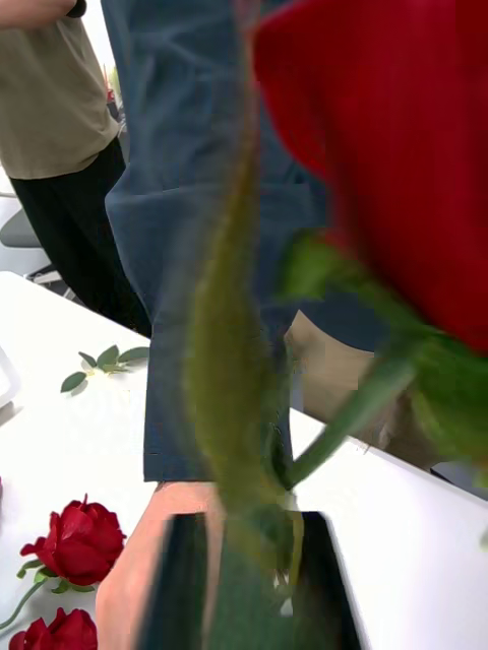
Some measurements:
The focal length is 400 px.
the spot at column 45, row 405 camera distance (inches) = 22.7
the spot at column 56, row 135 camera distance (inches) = 43.1
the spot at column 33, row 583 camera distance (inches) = 15.5
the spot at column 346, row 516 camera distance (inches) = 16.0
